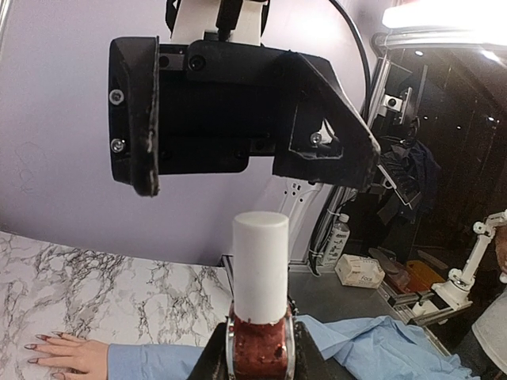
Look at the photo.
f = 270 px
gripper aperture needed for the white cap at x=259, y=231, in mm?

Maybe 15 millimeters.

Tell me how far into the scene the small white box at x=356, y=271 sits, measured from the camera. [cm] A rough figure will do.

77 centimeters, roughly.

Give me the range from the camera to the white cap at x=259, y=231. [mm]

Somewhere near 67 millimeters.

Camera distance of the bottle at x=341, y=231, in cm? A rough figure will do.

The camera is 84 centimeters from the bottle at x=341, y=231.

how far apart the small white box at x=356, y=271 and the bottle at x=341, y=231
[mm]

140 millimeters or so.

